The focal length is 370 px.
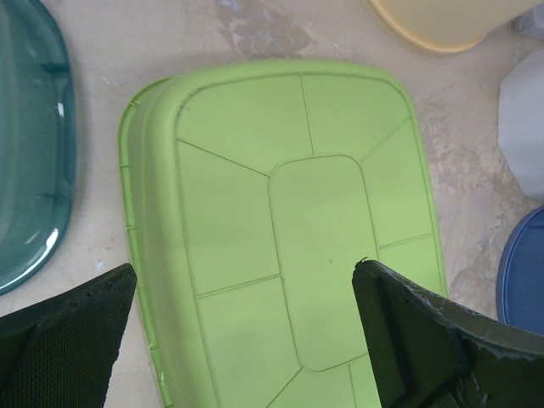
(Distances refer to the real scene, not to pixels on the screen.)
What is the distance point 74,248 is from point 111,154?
0.264 feet

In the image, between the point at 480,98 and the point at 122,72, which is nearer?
the point at 122,72

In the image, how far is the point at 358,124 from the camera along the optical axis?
0.298 meters

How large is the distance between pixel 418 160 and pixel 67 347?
0.990 feet

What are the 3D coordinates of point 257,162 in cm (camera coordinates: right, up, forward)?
(-1.1, 2.9, 26.2)

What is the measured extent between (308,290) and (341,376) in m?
0.075

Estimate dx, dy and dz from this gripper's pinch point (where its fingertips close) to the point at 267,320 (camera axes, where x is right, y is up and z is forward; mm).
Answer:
(5, -57, 111)

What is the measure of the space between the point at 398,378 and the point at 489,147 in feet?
1.518

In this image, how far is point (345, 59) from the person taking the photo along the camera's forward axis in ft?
1.289

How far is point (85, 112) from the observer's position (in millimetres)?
291

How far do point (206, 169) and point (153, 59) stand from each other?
13.5 centimetres

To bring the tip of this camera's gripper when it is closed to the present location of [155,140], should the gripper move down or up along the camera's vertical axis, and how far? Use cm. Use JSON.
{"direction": "up", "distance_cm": 6.8}

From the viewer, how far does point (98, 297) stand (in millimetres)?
112

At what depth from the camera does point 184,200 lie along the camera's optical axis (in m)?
0.241

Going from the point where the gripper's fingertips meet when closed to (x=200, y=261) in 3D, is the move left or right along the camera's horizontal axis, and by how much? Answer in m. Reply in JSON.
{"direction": "left", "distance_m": 0.039}

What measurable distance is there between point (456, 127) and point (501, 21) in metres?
0.120

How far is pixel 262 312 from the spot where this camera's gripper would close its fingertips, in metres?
0.121

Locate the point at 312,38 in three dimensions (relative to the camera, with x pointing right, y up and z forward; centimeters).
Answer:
(4.1, 17.1, 37.8)

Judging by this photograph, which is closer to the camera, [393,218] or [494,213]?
[393,218]

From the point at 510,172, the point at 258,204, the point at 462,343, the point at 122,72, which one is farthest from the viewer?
the point at 510,172

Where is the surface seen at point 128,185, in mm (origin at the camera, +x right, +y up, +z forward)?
(-119, 15, 301)

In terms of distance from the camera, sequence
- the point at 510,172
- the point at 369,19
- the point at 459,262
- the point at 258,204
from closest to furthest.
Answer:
the point at 258,204
the point at 369,19
the point at 459,262
the point at 510,172

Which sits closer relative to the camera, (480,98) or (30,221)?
(30,221)

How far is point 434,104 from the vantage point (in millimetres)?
441

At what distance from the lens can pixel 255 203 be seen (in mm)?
260

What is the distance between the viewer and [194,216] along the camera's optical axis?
0.795 feet

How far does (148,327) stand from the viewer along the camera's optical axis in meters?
0.299
